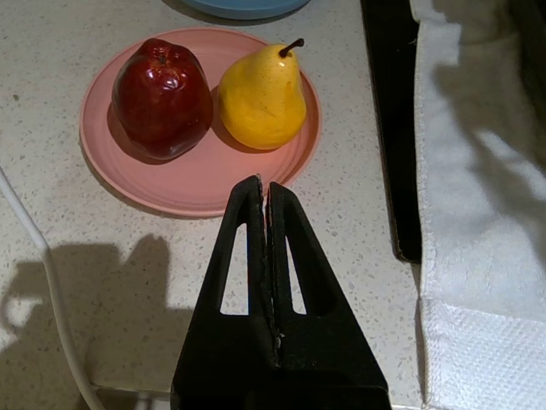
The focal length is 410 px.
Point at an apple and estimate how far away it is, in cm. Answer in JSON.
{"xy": [161, 92], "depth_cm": 27.2}
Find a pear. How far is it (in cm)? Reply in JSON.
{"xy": [261, 100], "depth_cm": 29.3}
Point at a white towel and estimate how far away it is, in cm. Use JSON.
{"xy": [521, 281], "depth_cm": 29.4}
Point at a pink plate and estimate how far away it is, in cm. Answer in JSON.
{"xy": [183, 187], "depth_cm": 32.4}
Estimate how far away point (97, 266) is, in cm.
29.4
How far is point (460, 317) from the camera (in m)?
0.284
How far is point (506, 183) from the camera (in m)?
0.334
